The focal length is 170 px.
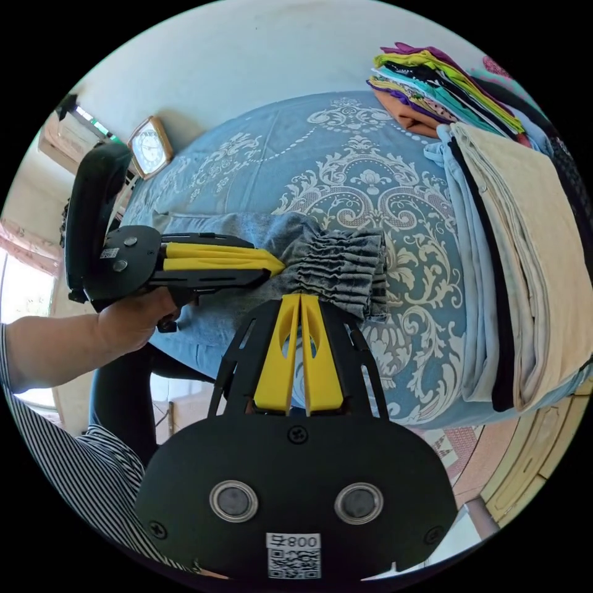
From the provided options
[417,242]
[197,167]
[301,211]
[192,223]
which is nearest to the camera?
[417,242]

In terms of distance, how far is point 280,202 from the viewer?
29.6 centimetres

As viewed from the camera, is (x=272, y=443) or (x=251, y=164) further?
(x=251, y=164)

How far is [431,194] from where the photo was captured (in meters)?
0.210

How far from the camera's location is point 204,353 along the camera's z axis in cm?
25.9

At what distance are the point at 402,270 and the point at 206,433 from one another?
24.6 cm

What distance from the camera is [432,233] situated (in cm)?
19.9

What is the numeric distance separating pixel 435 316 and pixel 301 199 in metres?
0.283

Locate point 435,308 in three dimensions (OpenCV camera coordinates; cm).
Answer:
(17.1, 0.9, 17.7)

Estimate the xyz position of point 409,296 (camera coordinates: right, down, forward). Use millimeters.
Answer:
(139, -5, 192)

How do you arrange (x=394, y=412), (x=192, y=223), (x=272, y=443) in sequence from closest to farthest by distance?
(x=272, y=443)
(x=394, y=412)
(x=192, y=223)

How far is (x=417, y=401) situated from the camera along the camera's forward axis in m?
0.157

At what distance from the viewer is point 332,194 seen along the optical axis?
0.873 feet

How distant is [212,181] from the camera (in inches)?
16.11

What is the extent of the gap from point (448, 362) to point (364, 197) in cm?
27.4

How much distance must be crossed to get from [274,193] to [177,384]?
137.9cm

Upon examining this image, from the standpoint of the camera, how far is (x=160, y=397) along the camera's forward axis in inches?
41.02

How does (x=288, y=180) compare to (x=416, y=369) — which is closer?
(x=416, y=369)

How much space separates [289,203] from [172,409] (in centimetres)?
154.1

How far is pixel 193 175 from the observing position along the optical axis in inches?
18.99

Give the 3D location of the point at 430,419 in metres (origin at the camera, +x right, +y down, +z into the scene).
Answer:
(0.167, 0.150, 0.149)

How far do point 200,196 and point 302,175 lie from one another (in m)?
0.320

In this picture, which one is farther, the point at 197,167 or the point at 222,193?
the point at 197,167
